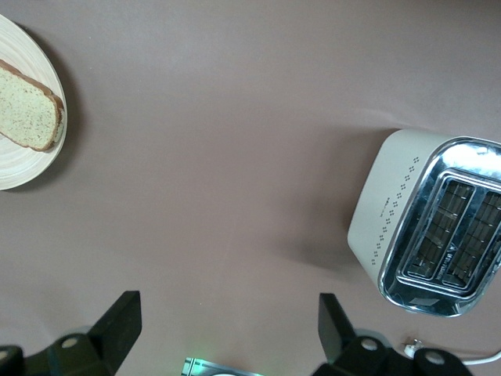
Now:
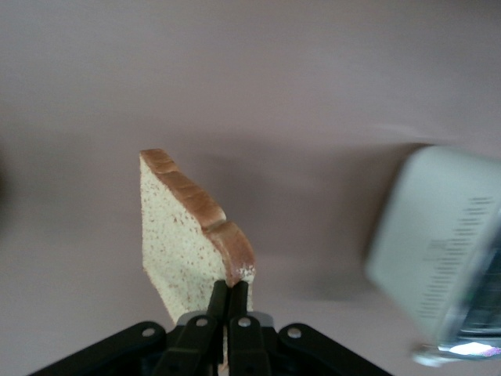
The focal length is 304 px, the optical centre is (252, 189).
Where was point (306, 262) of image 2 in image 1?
[294, 223]
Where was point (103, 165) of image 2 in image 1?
[146, 120]
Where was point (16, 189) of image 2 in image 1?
[91, 130]
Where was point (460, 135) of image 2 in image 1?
[443, 125]
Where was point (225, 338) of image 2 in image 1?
on the gripper
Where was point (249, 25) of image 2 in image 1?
[252, 27]
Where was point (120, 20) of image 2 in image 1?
[167, 23]
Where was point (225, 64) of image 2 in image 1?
[233, 54]
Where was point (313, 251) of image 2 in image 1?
[300, 214]
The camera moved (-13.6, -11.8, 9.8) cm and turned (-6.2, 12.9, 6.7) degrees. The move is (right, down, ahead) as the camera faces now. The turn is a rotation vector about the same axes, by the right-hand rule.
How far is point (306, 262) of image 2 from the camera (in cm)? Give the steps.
Same point in image 1: (294, 223)
Lens distortion: small
Corrected for the turn = (294, 223) rotated by (6.2, -12.9, -6.7) degrees = (227, 189)
Parallax in x = 227 - 306 = -79 px
Pixels from centre = 227 - 252 = -25 px
Depth = (focal length * move right - pixels from centre * move ahead) / parallax = (304 * (-13.6) - (-25) * 9.8) / (-79) = (-4134.4 - (-245)) / (-79) = -3889.4 / (-79) = 49.2 cm
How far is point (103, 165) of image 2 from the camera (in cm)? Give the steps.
Same point in image 1: (146, 120)
Lens distortion: small
Corrected for the turn = (146, 120) rotated by (6.2, -12.9, -6.7) degrees = (45, 93)
Parallax in y = 93 - 165 = -72 px
Pixels from centre = 93 - 189 = -96 px
Depth = (focal length * move down - pixels from centre * move ahead) / parallax = (304 * (-11.8) - (-96) * 9.8) / (-72) = (-3587.2 - (-940.8)) / (-72) = -2646.4 / (-72) = 36.8 cm
